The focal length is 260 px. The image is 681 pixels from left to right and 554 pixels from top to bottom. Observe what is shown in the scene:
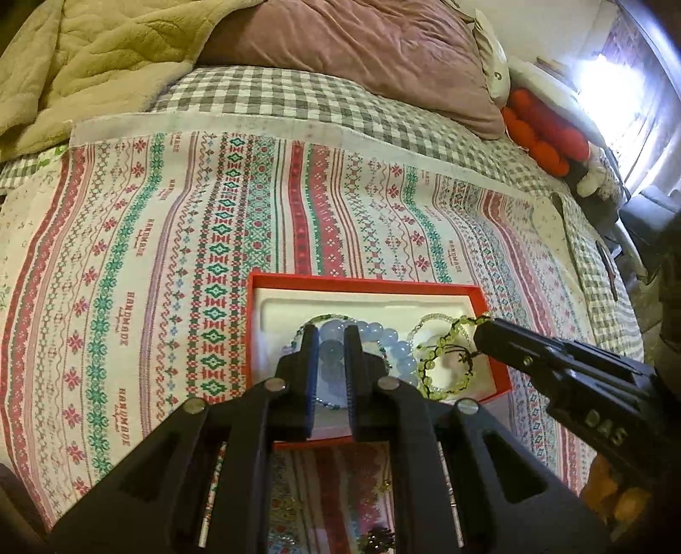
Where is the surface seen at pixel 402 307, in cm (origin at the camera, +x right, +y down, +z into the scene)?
(5.1, 2.7, 17.8)

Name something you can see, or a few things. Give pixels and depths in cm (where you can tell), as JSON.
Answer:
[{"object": "green bead bracelet", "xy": [443, 367]}, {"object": "red box", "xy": [362, 284], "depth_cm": 16.1}, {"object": "checked sheet", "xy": [298, 94], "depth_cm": 30.3}, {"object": "patterned cloth", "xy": [128, 256], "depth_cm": 16.4}, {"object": "pale blue bead bracelet", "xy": [396, 345]}]

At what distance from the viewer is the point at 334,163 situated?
0.28 m

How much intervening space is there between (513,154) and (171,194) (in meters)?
0.79

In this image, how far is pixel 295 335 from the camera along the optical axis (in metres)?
0.14

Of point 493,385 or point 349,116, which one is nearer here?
point 493,385

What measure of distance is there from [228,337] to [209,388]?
0.125 feet

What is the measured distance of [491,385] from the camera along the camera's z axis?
15.6 centimetres

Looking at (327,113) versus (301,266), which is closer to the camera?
(301,266)

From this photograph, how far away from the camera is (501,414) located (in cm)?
18.5

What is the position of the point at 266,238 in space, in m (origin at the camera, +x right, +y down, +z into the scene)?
(-0.052, -0.025, 0.213)

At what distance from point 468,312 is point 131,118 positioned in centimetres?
39.5

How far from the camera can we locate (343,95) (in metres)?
0.34

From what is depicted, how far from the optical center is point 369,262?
0.768 ft

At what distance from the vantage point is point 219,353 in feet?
0.51

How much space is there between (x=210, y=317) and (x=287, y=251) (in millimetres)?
82

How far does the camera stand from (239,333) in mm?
170

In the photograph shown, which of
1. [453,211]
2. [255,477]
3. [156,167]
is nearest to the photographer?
[255,477]
